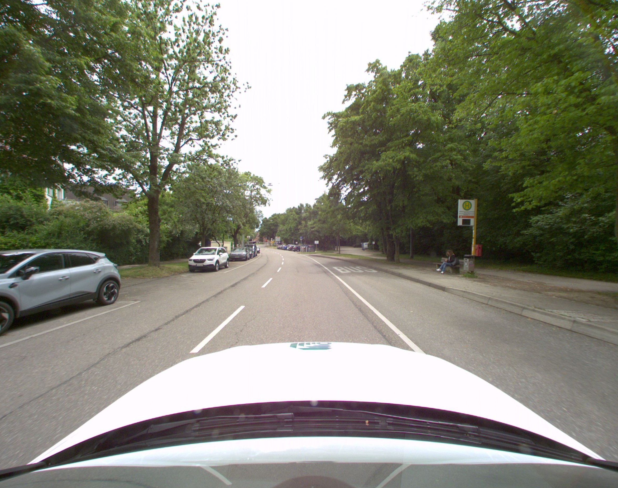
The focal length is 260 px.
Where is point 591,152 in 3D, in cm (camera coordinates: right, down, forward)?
(682, -218, 624)

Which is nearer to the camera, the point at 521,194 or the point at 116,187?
the point at 521,194

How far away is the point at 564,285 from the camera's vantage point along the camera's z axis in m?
9.34

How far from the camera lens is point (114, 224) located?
15776mm

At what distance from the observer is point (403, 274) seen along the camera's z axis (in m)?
12.1

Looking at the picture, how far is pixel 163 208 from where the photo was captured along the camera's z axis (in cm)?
1635

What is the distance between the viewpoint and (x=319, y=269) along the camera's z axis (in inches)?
679

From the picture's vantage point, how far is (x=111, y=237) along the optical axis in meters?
17.1

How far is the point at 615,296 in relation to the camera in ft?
21.6

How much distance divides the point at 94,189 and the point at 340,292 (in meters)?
9.07

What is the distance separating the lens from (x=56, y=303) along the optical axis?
556 cm

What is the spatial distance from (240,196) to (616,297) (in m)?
22.0

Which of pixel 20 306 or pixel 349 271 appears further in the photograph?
pixel 349 271

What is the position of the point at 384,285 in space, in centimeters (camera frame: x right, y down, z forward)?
(283, 156, 961)

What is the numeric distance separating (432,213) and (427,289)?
1016 cm

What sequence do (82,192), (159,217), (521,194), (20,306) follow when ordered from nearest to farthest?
(20,306)
(521,194)
(82,192)
(159,217)

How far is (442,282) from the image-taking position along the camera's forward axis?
369 inches

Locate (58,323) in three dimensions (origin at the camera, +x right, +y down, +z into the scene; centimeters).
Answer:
(-521, 164, 528)

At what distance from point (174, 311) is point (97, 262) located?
9.52 ft

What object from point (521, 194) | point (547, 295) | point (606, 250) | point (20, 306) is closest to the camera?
point (20, 306)

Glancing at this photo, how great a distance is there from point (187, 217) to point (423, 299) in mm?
21555

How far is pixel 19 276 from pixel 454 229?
96.0 ft

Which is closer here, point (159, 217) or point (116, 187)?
point (116, 187)
